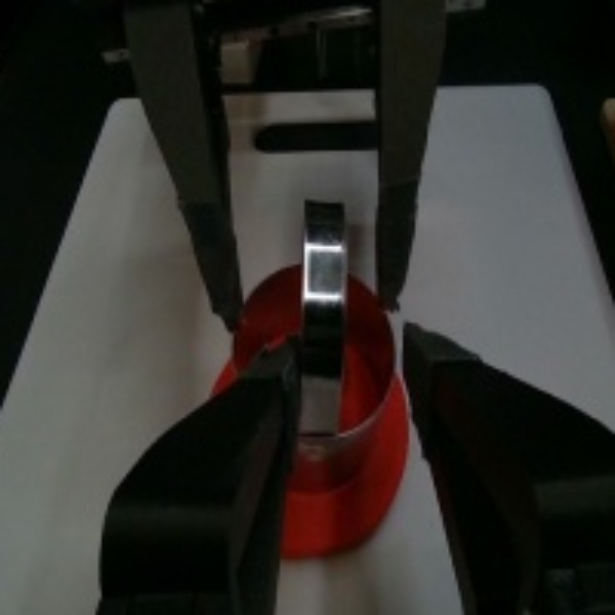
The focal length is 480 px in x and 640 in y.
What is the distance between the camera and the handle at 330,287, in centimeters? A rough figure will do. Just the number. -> 15
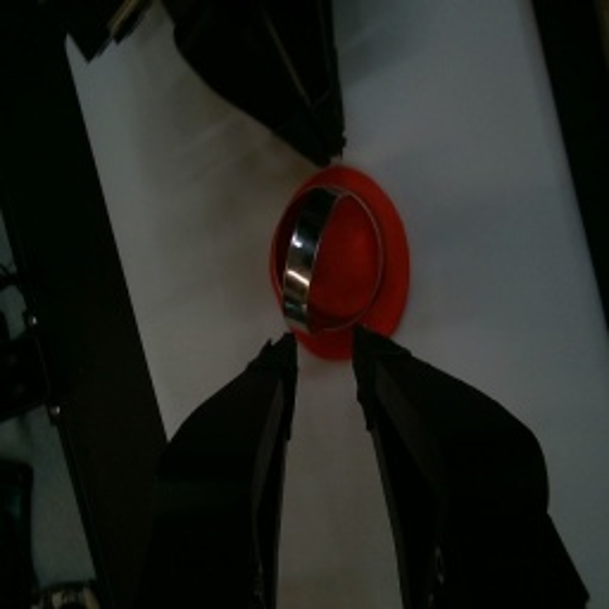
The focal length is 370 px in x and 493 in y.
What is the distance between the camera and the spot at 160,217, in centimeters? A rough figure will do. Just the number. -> 26
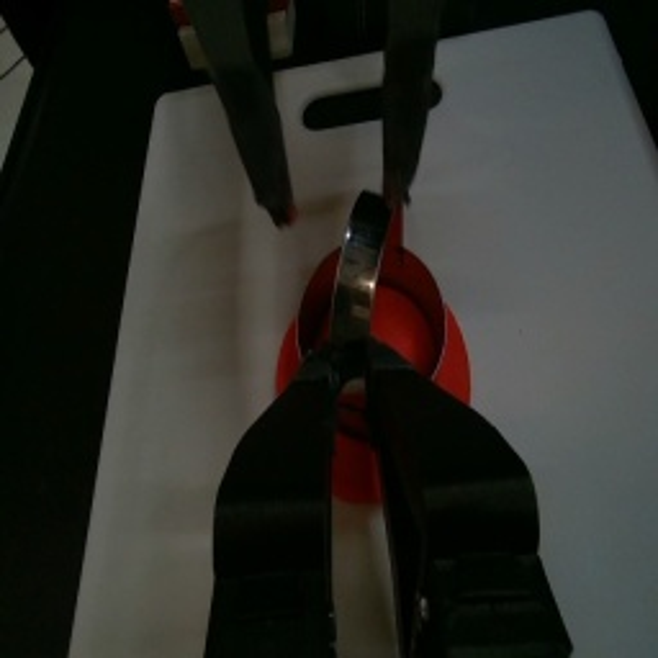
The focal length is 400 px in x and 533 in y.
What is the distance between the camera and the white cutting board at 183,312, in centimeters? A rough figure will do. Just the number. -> 19
